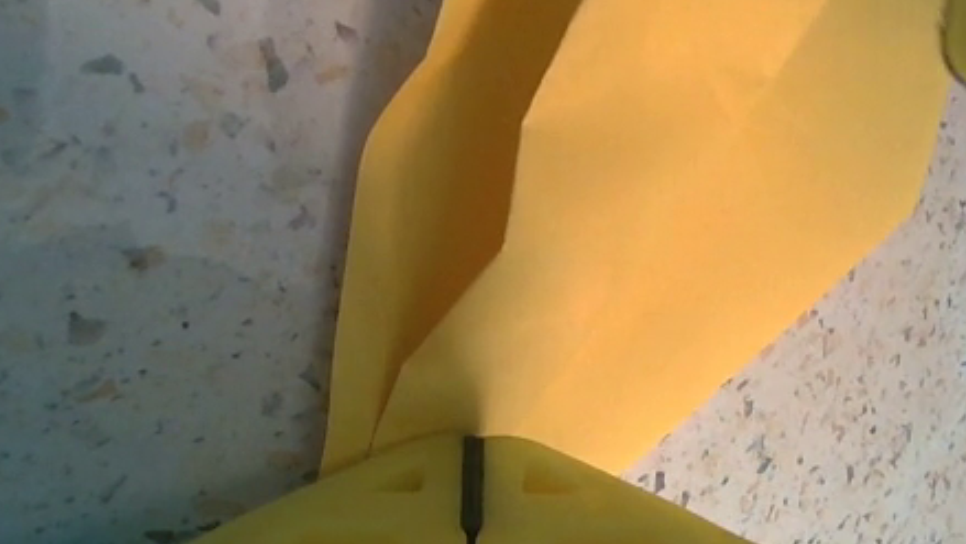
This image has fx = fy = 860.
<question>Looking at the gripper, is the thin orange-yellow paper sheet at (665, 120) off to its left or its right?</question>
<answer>right</answer>
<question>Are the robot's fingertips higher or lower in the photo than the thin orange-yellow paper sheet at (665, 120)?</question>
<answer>lower</answer>
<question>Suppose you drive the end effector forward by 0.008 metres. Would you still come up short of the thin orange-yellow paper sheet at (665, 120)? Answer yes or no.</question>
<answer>yes</answer>
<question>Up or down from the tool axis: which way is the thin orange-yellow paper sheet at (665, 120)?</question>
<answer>up</answer>
